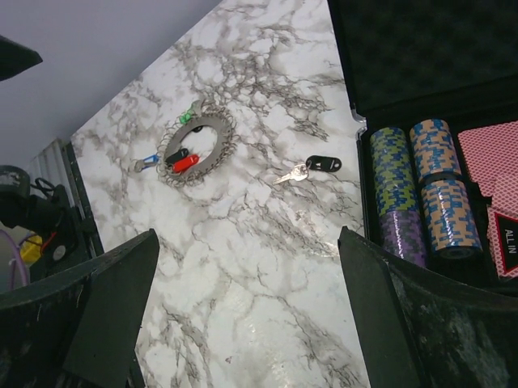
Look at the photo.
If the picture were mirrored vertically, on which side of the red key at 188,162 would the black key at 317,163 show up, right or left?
right
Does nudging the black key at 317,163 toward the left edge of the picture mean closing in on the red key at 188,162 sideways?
yes
